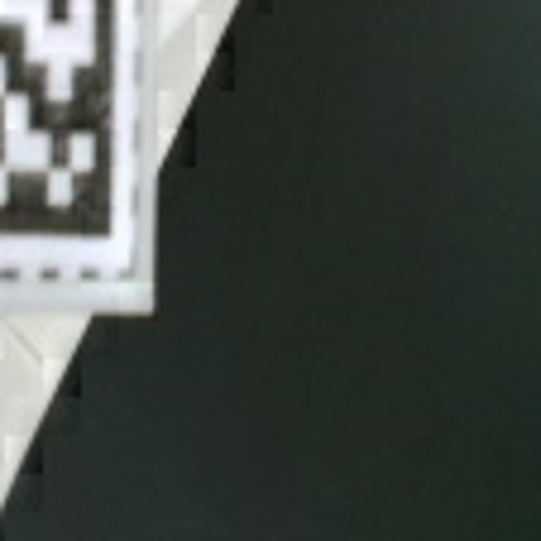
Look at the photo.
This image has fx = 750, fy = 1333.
Query: What depth does the camera see the point at x=375, y=418 at?
Result: 26.0 centimetres
Query: How far into the scene is the point at x=404, y=495, counting from the camera?
Result: 27.0 centimetres
Query: Let me know the depth of the point at x=418, y=241.
Result: 24.9 centimetres
Query: Estimate the true distance between the point at x=404, y=495 and the point at x=418, y=241.
Result: 5.3 centimetres
Query: Tell me whether the point at x=213, y=318 is closer to the camera than the point at x=457, y=509. True or false?
Result: true
